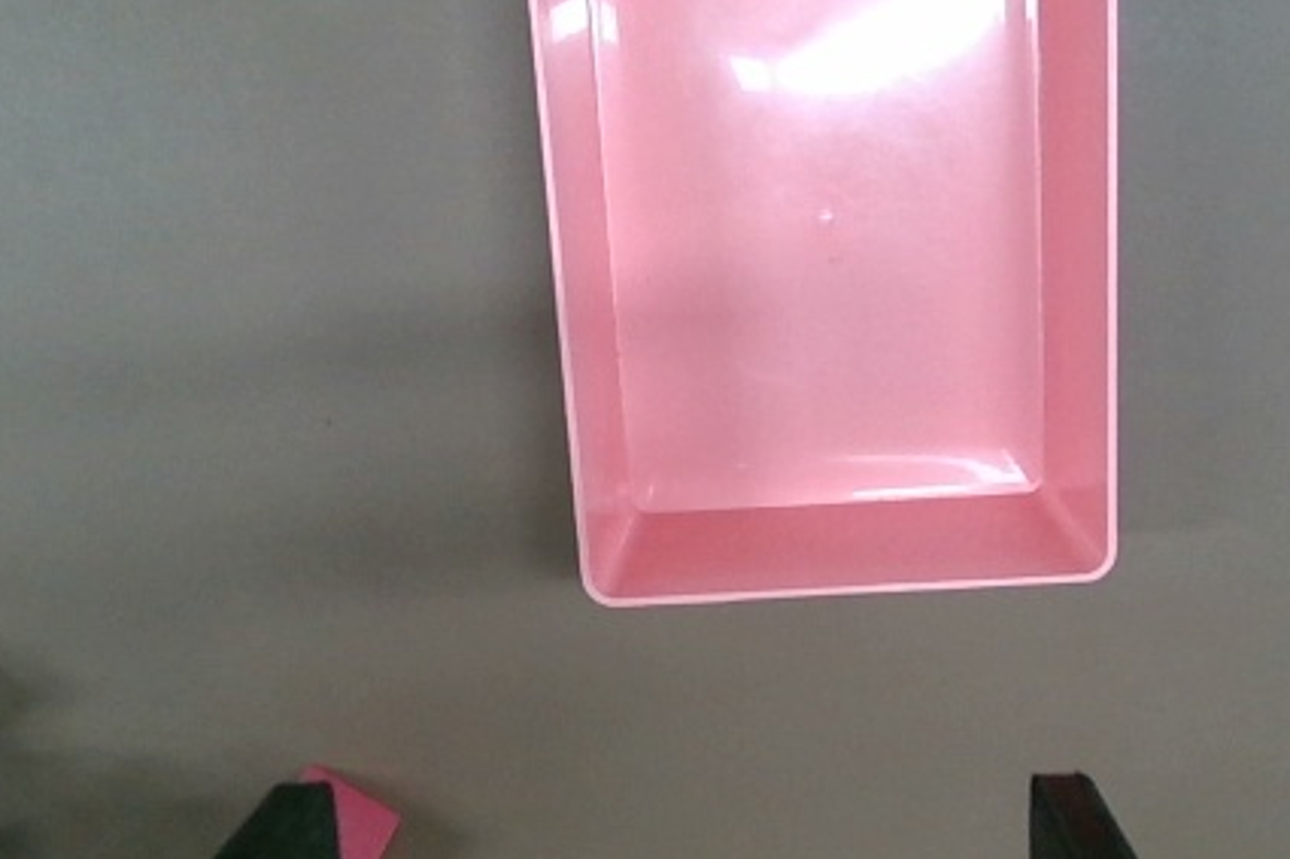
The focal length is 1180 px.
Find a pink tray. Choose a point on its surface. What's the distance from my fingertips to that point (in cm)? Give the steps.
Where the fingertips would meet: at (685, 793), depth ≈ 16.4 cm
Pink tray: at (827, 59), depth ≈ 58.0 cm
Forward = object depth - fingertip depth = 58.0 - 16.4 = 41.6 cm
Right of the fingertips ≈ 4.2 cm
Down from the fingertips ≈ -21.1 cm
Total distance = √(forward² + right² + down²) = √(41.6² + 4.2² + (-21.1)²) = 46.8 cm
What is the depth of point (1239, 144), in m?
0.585
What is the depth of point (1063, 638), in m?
0.643
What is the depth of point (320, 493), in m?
0.629
